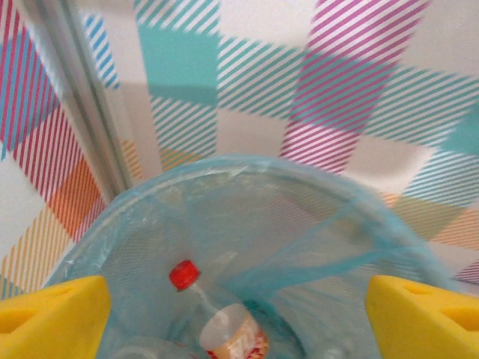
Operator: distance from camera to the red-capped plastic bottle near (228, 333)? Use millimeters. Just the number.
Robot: 303
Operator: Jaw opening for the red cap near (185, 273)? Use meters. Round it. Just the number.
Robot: 0.03
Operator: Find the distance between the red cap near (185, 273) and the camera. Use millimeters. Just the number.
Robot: 305
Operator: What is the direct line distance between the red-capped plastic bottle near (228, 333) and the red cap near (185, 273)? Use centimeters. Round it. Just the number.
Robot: 8
